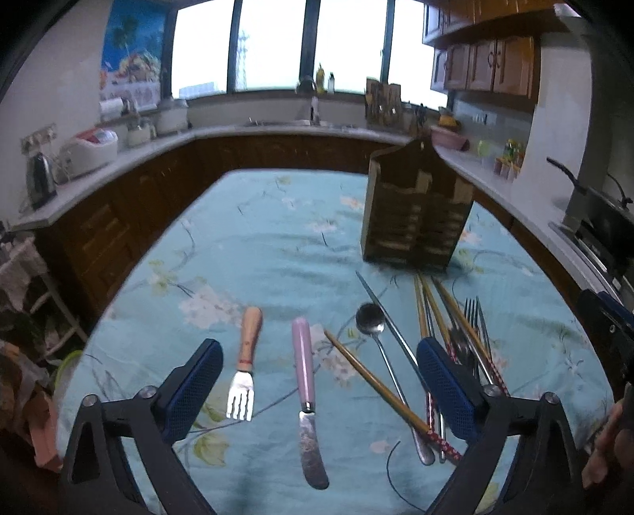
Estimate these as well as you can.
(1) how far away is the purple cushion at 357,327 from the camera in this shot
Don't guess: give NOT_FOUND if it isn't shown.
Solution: NOT_FOUND
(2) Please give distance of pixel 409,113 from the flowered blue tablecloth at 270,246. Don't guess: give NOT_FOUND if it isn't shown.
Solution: It comes to 173.4 cm.
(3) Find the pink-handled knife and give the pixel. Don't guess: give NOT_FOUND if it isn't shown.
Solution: 305,380
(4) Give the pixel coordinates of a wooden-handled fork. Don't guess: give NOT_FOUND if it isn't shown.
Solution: 246,365
